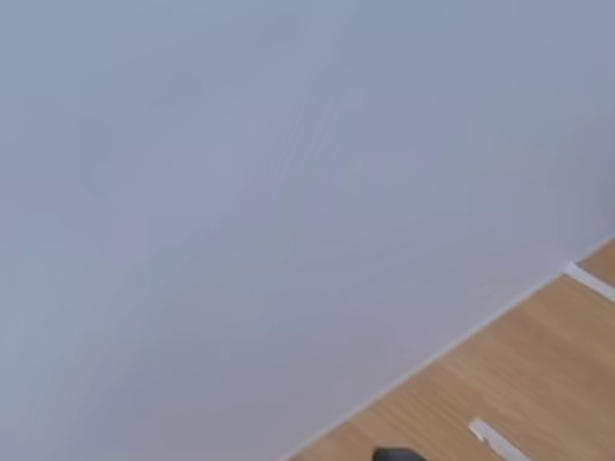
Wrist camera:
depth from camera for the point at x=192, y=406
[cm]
about 39.9 centimeters
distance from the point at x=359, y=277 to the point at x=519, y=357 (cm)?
about 17.0 centimeters
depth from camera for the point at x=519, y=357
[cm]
about 53.4 centimeters
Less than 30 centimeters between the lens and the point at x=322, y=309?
nope
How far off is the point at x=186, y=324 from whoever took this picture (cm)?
about 36.5 centimeters
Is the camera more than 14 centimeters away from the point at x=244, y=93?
yep
